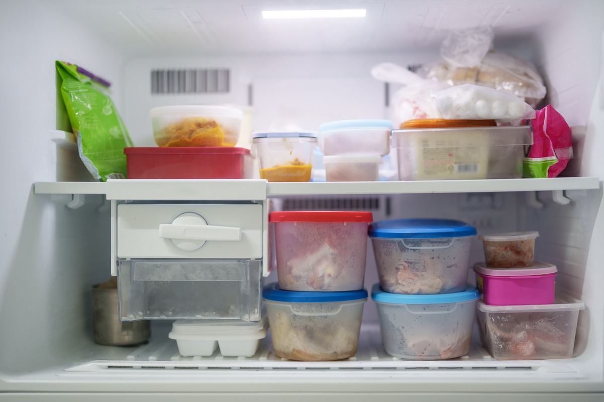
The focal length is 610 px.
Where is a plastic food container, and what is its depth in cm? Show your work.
Position in the image: (460, 152)
Endpoints: (397, 154), (531, 142)
Span in the image = sqrt((531 - 397)^2 + (154 - 142)^2) = 135 px
True span ≈ 15.5 cm
Depth = focal length * true span / span in the image = 610 * 15.5 / 135 = 70.0 cm
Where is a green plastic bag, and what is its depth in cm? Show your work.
Position in the image: (93, 122)
Endpoints: (68, 63), (117, 178)
Span in the image = sqrt((117 - 68)^2 + (178 - 63)^2) = 125 px
True span ≈ 15.5 cm
Depth = focal length * true span / span in the image = 610 * 15.5 / 125 = 75.6 cm
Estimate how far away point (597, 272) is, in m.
0.68
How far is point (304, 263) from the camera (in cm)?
71.1
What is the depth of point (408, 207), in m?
0.88
